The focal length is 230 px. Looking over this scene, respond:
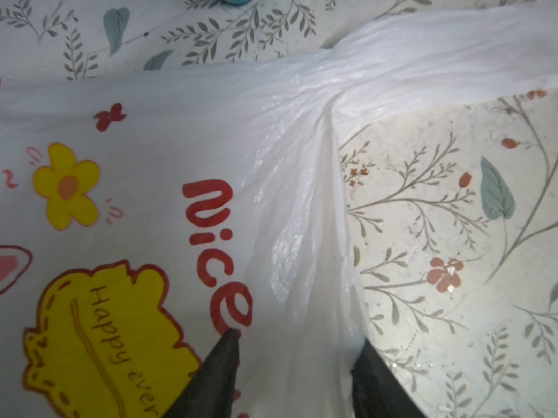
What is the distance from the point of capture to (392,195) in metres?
0.128

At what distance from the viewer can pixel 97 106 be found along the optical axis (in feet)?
0.498

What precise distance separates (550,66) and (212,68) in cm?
19.1

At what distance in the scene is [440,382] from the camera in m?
0.119

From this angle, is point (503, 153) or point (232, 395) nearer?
point (232, 395)

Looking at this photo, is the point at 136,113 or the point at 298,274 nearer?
the point at 298,274

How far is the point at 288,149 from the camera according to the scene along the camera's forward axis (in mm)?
132

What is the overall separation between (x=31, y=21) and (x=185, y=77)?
0.120 meters

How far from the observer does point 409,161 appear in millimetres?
128

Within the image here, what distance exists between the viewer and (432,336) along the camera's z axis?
0.396ft

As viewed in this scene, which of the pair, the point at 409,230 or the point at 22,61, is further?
the point at 22,61

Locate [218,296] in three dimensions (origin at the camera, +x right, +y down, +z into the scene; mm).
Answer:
(-32, 44, 128)

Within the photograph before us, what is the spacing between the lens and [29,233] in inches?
5.76

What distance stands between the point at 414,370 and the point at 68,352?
0.182 m

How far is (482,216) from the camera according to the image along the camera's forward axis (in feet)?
0.399

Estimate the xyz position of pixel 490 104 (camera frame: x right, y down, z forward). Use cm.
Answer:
(11.8, -5.5, 12.4)
